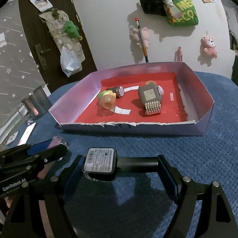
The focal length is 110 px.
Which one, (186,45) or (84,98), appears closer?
(84,98)

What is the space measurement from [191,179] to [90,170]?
0.087 meters

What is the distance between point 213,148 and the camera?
0.412 feet

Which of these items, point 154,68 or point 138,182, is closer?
point 138,182

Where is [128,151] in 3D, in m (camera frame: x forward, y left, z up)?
(0.175, -0.015, -0.052)

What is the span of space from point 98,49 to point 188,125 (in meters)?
1.455

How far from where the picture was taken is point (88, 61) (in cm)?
124.4

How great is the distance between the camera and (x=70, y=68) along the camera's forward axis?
861mm

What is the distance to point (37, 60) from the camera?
0.632 metres

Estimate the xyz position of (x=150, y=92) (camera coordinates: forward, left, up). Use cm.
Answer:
(23.2, -6.7, 5.7)

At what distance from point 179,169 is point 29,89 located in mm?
874

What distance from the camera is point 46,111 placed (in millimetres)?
411

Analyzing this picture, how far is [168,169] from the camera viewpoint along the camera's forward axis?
3.17 inches

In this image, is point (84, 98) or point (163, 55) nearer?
point (84, 98)

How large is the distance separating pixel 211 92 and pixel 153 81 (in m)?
0.177

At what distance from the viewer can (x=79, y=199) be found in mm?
128

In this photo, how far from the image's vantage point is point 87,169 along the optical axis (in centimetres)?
9.5
